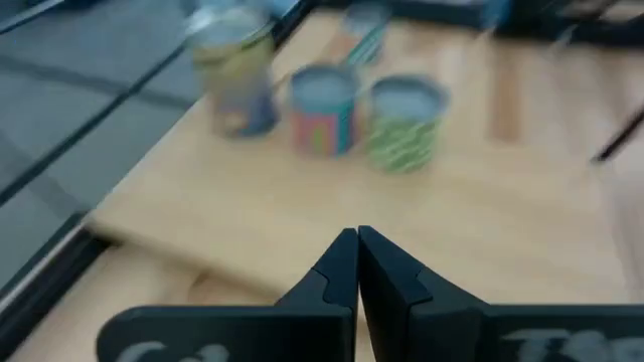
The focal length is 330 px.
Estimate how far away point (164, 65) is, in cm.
199.1
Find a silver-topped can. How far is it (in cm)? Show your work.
Position in the image: (228, 29)
Edge pixels: (200, 73), (269, 66)
Size in the image = √((269 - 200)² + (73 - 66)²) = 69 px
Real size ≈ 5.6 cm
Depth = focal length · real size / size in the image = 330 · 5.6 / 69 = 26.8 cm
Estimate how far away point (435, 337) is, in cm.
4.9
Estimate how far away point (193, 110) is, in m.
0.344
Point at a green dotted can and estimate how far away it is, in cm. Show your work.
Position in the image: (410, 100)
Edge pixels: (404, 171), (411, 75)
Size in the image = √((411 - 404)² + (171 - 75)²) = 96 px
Real size ≈ 8.2 cm
Depth = focal length · real size / size in the image = 330 · 8.2 / 96 = 28.2 cm
